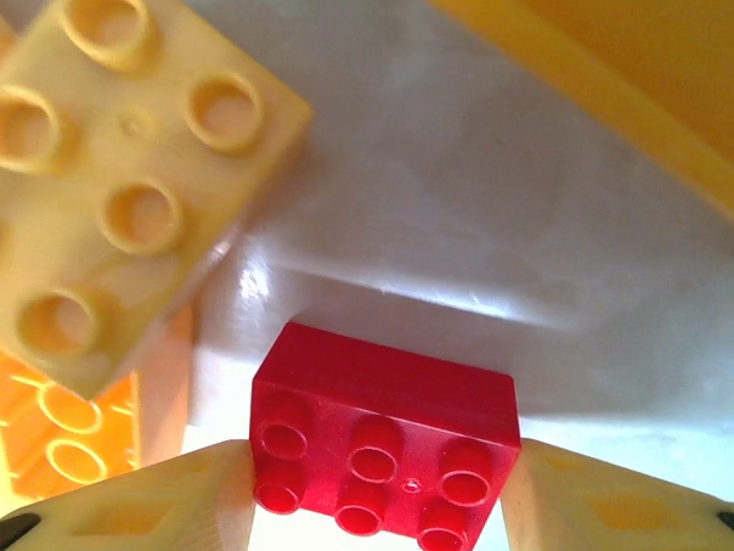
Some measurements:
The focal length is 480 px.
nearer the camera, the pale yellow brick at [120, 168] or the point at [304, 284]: The pale yellow brick at [120, 168]
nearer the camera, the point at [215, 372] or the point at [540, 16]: The point at [540, 16]
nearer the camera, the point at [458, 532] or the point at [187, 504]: The point at [187, 504]
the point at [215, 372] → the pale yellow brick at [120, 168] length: 6 cm
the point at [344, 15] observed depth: 7 cm
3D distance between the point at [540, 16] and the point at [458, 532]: 9 cm
